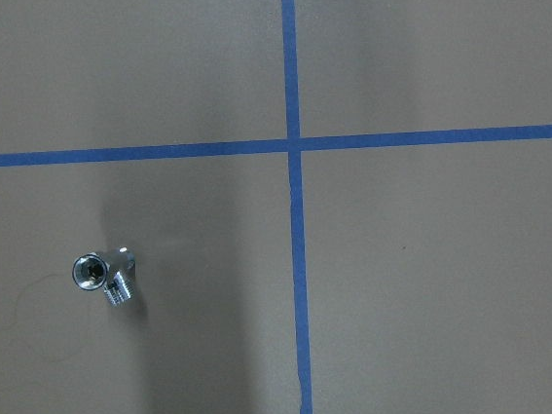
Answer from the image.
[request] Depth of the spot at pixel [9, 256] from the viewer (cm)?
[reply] approx. 36.5 centimetres
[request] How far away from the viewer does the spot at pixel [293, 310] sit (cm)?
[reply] approx. 35.7 centimetres
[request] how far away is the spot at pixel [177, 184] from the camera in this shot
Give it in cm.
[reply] approx. 35.7 centimetres
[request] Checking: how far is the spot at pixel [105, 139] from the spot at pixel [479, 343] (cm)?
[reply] approx. 33.6 centimetres
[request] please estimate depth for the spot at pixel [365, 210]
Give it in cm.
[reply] approx. 35.2 centimetres
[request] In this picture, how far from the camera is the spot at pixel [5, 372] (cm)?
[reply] approx. 36.9 centimetres
